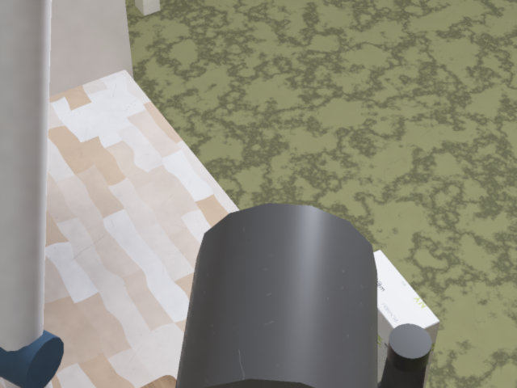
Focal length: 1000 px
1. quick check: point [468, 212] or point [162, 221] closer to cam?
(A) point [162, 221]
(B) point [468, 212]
A
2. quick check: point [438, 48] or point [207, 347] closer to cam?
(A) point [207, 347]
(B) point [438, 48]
A
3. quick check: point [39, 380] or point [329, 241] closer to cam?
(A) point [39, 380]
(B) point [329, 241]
B
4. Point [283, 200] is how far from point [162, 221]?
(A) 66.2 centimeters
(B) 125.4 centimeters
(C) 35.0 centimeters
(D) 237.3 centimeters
B
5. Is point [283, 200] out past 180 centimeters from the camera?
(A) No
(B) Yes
B
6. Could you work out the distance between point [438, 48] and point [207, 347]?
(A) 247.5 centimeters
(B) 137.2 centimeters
A
